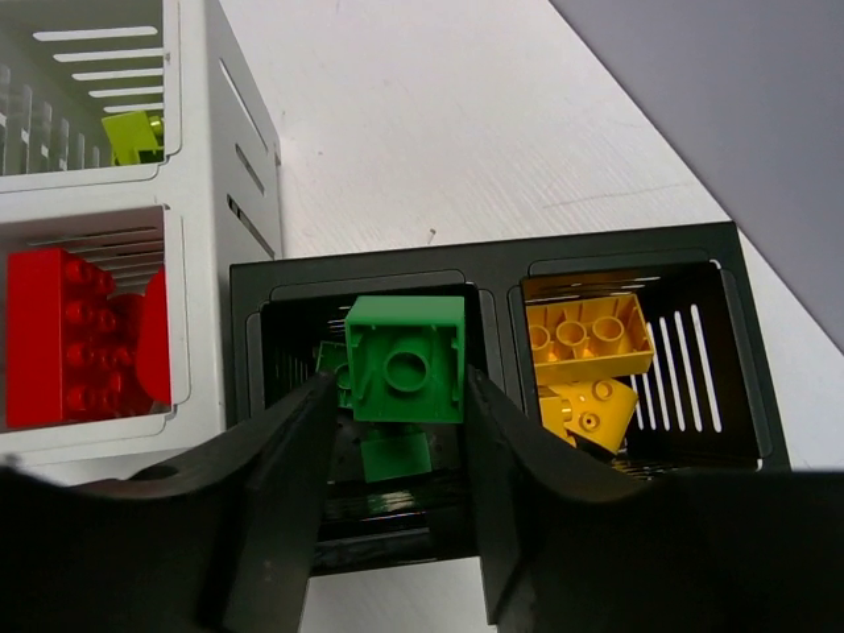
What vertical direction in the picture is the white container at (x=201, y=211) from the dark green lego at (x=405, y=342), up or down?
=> up
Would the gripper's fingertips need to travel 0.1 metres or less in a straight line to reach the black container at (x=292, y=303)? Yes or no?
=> Yes
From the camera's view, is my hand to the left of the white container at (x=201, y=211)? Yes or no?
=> No
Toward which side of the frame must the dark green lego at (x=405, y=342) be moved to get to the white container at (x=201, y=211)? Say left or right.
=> left
